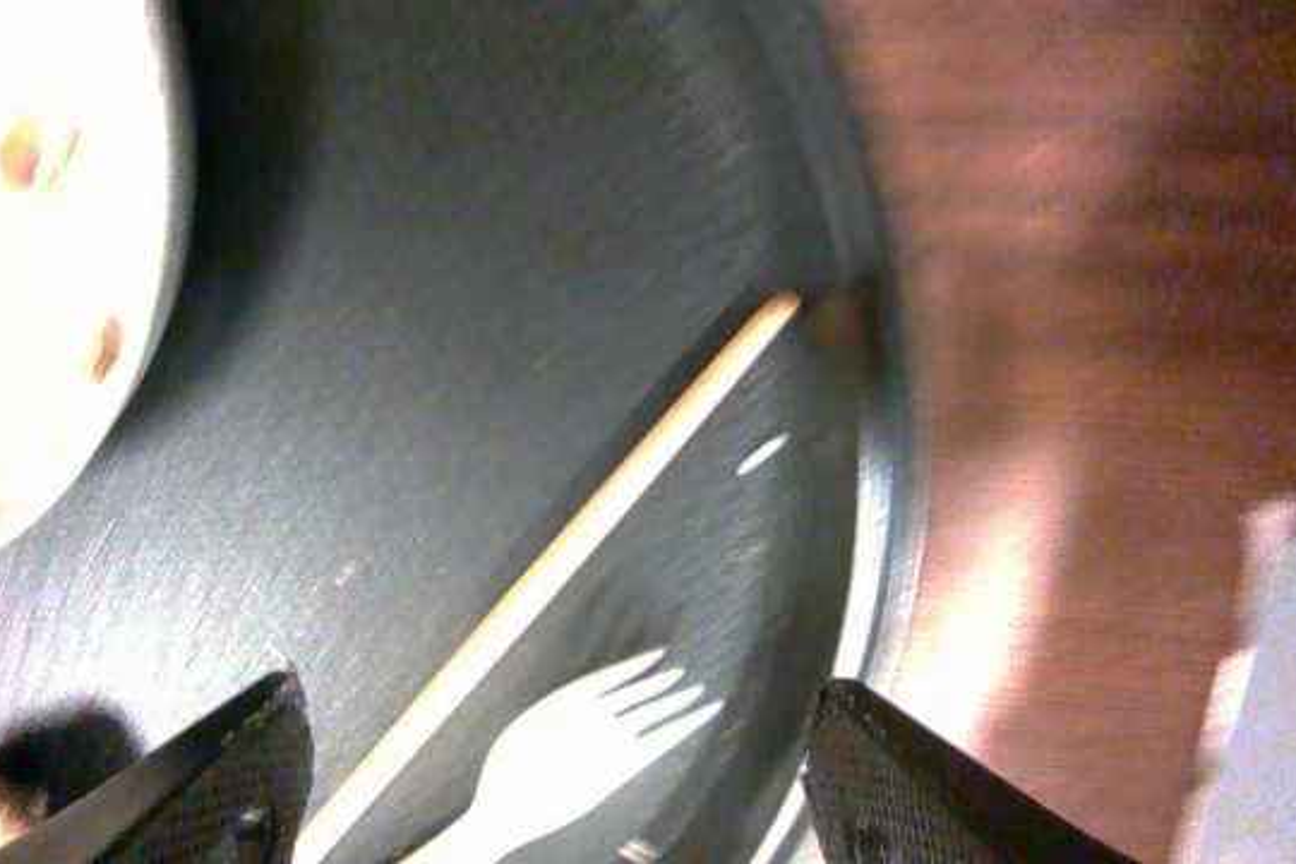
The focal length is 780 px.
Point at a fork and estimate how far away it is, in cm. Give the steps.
Location: (567, 745)
Endpoints: (513, 720), (584, 814)
Span in pixels = sqrt((584 - 513)^2 + (814 - 720)^2) = 118 px
True span ≈ 2.7 cm
Distance = focal length * true span / span in pixels = 780 * 2.7 / 118 = 17.8 cm
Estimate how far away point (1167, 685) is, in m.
0.15
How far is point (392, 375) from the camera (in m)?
0.15
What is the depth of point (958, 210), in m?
0.13
